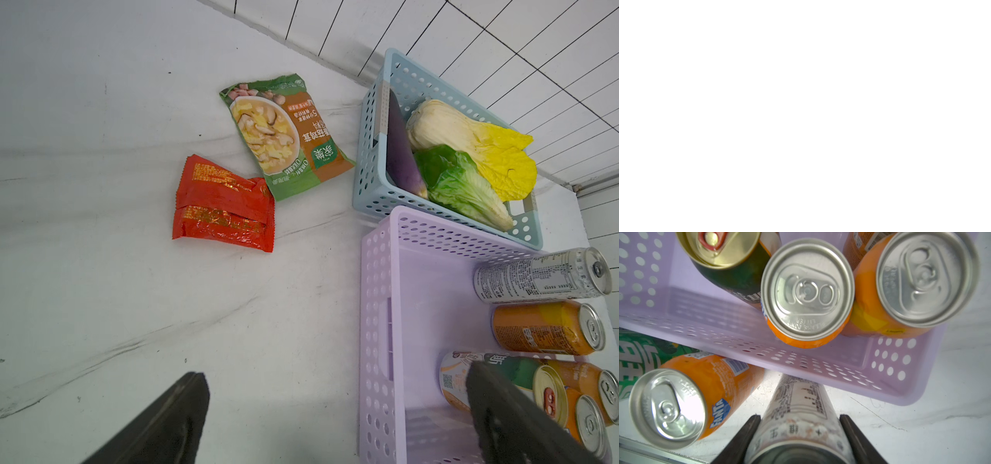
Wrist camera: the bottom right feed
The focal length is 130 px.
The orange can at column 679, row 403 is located 85 mm from the end effector's fingertips.
